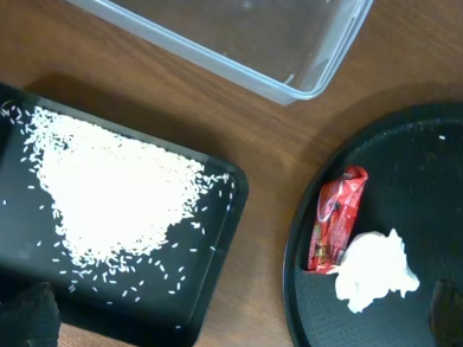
Q: Does the left side of the frame lie nearer to the red snack wrapper than the right side does?
A: no
Q: Which half of the picture would contain the red snack wrapper, left or right, after a flip that keeps the top and bottom edges where they are?
A: left
